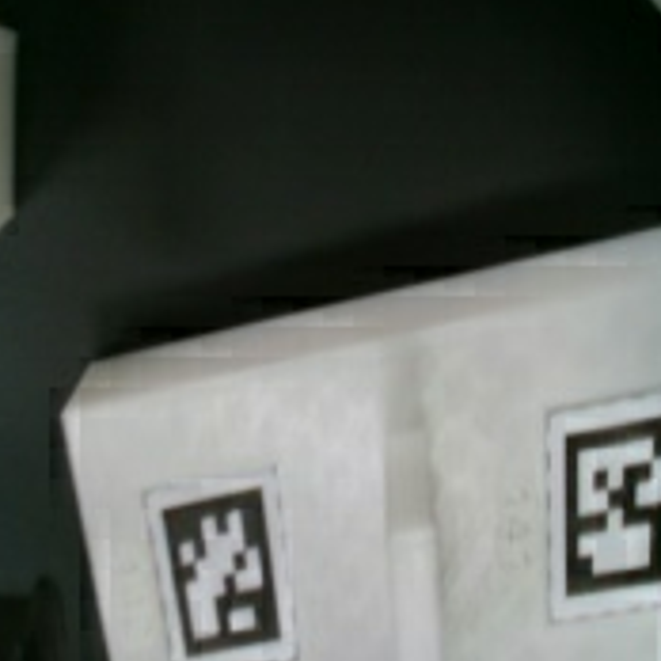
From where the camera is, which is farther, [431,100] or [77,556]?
[77,556]

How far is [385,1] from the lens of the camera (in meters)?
0.105

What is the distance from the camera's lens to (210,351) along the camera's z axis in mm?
116

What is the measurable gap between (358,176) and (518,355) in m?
0.034

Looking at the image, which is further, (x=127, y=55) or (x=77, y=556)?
(x=77, y=556)

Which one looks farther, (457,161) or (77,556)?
(77,556)

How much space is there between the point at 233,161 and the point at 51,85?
3.5cm

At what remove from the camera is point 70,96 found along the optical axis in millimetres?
112

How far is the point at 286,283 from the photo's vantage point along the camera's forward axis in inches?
4.62

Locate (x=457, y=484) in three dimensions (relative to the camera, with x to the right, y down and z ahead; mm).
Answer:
(23, 16, 111)

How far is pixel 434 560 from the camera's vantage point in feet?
0.307

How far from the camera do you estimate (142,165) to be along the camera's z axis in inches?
4.49

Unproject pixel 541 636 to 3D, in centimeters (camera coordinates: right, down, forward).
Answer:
(4.1, 3.3, 11.7)

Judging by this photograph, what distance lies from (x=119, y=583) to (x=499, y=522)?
0.244 ft

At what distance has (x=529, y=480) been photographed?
11.0 cm

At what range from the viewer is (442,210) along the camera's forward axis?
0.112 meters

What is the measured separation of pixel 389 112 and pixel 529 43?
0.025m

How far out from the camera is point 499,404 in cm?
10.7

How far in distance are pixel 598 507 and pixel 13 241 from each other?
115mm

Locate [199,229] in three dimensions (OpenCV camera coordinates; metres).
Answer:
(-0.025, -0.011, 0.116)

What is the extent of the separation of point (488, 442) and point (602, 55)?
0.043 m
